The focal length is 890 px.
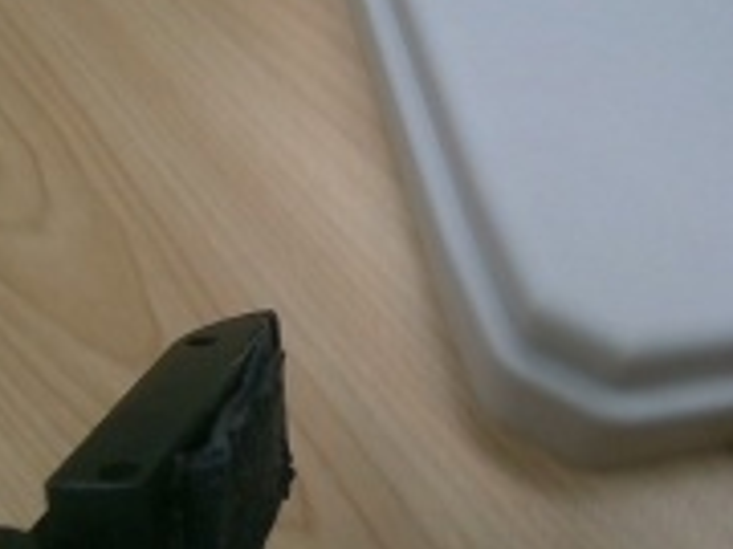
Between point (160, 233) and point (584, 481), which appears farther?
point (160, 233)

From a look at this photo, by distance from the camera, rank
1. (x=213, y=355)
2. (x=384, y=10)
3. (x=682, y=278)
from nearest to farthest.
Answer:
(x=213, y=355) → (x=682, y=278) → (x=384, y=10)

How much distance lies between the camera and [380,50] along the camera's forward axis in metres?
0.17

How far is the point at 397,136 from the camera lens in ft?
0.55

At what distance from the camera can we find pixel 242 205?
17.2cm

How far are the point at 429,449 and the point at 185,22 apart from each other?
11.0 centimetres

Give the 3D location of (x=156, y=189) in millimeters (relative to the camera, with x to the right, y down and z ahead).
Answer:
(-39, -16, 175)

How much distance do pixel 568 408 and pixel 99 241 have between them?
91mm

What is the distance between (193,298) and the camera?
16.2 cm

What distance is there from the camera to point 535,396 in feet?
0.43

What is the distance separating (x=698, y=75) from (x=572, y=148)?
30mm

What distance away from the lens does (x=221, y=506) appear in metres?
0.07

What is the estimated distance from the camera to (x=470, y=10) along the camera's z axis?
159 mm

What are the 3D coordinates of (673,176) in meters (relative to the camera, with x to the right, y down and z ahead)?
(0.049, -0.016, 0.136)

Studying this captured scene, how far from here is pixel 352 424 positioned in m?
0.15

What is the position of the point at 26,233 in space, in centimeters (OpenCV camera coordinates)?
(-6.1, -0.7, 17.1)

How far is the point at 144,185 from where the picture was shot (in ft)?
0.58

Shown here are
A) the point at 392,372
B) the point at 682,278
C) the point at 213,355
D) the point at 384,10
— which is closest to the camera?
the point at 213,355

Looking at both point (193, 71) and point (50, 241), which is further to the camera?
point (193, 71)

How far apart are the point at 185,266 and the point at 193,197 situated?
1.5cm

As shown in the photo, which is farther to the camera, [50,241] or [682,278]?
[50,241]

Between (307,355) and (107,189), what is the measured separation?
5.3 cm

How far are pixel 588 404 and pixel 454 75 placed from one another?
60 mm
